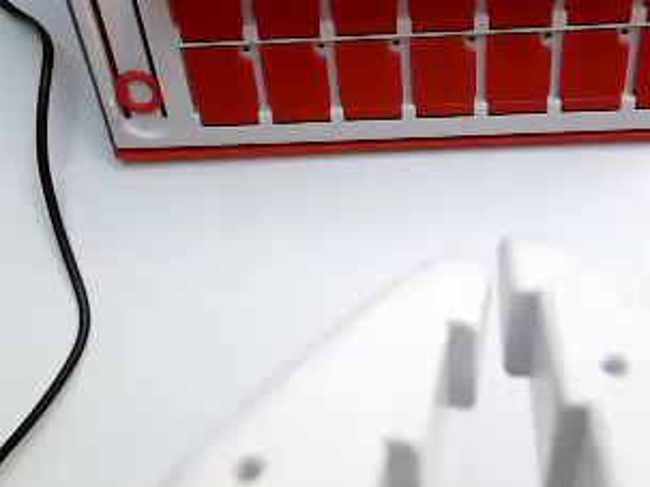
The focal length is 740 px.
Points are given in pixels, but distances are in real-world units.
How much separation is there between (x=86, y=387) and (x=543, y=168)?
212mm

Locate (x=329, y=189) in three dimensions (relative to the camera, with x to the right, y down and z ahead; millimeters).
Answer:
(2, -24, 330)

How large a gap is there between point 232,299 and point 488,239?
111mm

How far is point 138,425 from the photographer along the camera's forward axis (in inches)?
12.38

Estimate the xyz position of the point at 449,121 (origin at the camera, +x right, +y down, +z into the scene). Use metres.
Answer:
(0.054, -0.053, 0.316)

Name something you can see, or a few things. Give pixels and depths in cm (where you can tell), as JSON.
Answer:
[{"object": "black cable", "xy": [56, 228]}, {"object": "white game board", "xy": [475, 127], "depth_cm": 31.6}]

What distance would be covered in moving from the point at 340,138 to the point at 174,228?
8.2 centimetres

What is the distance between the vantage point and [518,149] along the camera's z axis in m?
0.32

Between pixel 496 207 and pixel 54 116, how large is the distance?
20.7 cm

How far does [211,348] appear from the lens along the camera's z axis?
318mm

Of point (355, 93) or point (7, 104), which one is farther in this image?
point (7, 104)

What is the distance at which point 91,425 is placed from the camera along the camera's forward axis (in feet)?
1.04

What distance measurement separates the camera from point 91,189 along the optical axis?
0.34 metres

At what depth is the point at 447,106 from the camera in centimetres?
31.2

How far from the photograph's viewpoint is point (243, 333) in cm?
31.8

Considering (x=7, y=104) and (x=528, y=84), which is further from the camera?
(x=7, y=104)

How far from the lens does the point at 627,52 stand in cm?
28.7
